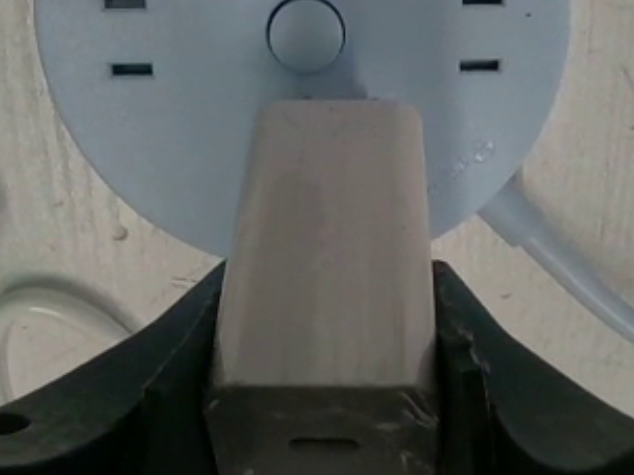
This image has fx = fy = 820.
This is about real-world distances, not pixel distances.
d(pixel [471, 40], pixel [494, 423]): 3.6 inches.
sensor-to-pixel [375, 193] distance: 4.7 inches.
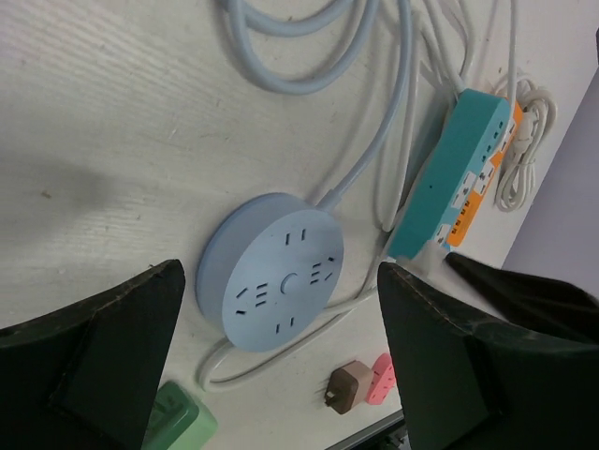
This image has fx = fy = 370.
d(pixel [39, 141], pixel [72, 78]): 1.1 inches.
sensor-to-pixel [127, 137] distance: 6.4 inches.
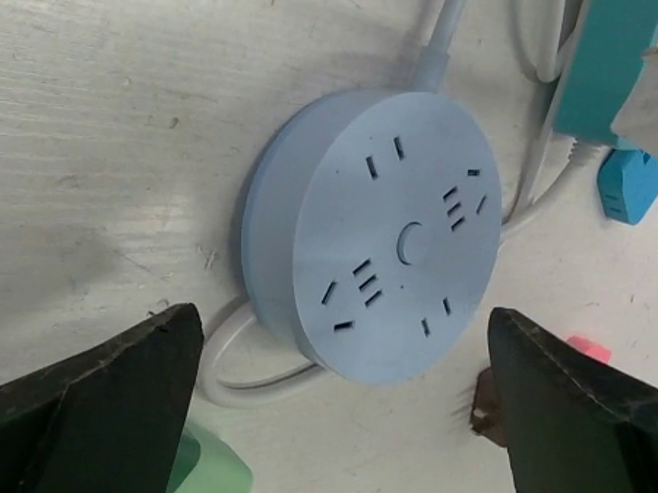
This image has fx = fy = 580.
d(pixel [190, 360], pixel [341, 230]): 2.3 inches.
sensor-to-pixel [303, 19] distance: 7.0 inches.
